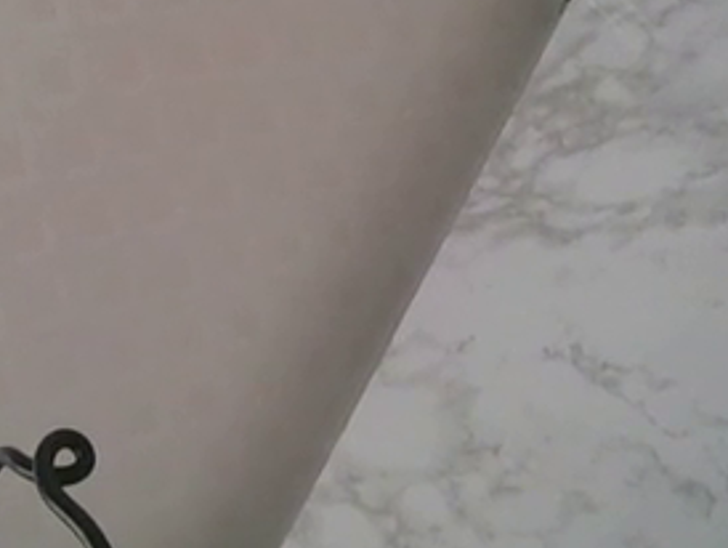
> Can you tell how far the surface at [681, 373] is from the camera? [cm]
~60cm
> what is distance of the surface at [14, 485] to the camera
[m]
~0.69m
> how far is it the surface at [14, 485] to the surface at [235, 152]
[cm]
~28cm
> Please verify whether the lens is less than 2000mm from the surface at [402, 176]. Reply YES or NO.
YES
